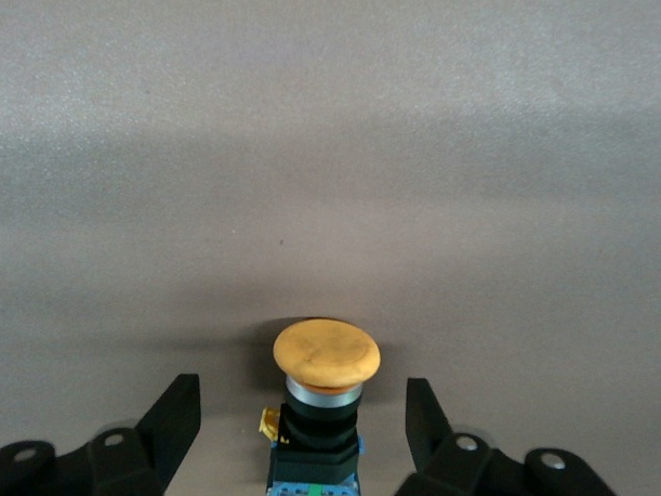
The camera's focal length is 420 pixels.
1. I'd like the distance from the camera to the surface at [552, 479]. Round it.
4 inches
2. I want to know how far the button at [327, 354] is from the camera. Round it.
6 inches
3. At what distance from the camera does the surface at [539, 43] appear? Round it.
6 inches
4. Find the distance between the surface at [116, 50] and the camera. Round it.
5 inches
